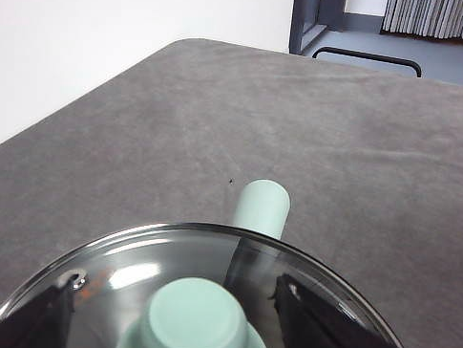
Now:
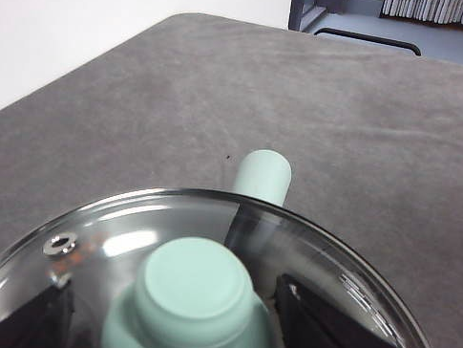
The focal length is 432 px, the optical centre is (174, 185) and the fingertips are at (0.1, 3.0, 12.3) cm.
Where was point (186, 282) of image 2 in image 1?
[187, 321]
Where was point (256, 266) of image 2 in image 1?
[255, 295]
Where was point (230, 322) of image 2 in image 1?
out of view
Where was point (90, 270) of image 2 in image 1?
[98, 302]
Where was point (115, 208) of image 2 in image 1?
[122, 243]
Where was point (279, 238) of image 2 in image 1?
[277, 269]
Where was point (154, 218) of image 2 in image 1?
[158, 251]
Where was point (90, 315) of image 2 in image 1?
[100, 346]
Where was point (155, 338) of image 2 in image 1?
out of view
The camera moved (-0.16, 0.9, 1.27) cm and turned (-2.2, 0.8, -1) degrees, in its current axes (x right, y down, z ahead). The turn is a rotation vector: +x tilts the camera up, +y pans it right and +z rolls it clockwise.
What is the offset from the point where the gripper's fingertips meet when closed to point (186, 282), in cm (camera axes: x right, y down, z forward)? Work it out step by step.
Match in image 1: (187, 321)
Lens distortion: small
Without the rotation = (187, 321) rotated by (2.2, -0.8, 1) degrees = (179, 303)
Parallax in y = 303 - 282 = 21 px
Pixels from centre = 303 - 185 = 118 px
Depth = (focal length × move down - pixels from centre × move ahead) / parallax = (432 × 0.9 - 118 × 1.27) / 21 = (388.8 - 149.86) / 21 = 238.94 / 21 = 11.4 cm
Right of the camera = (x - centre x) × depth / focal length = (186 - 174) × 11.4 / 432 = 0.3 cm
Down from the camera = (y - centre y) × depth / focal length = (282 - 185) × 11.4 / 432 = 2.6 cm
From the fingertips = (right, down, depth) - fingertips = (0.3, 2.6, 11.4) - (0.1, 3.0, 12.3) = (0.2, -0.4, -0.9) cm
Is that point where the fingertips would close? yes
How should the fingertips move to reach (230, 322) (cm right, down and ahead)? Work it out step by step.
Match in image 1: out of view, so can't triangulate
Estimated depth ≈ 10.4 cm
Right of the camera = (x - centre x) × depth / focal length = (230 - 174) × 10.4 / 432 = 1.3 cm
Down from the camera = (y - centre y) × depth / focal length = (322 - 185) × 10.4 / 432 = 3.3 cm
From the fingertips = (right, down, depth) - fingertips = (1.3, 3.3, 10.4) - (0.1, 3.0, 12.3) = (1.2, 0.3, -1.9) cm
Is that point where the fingertips would close? yes
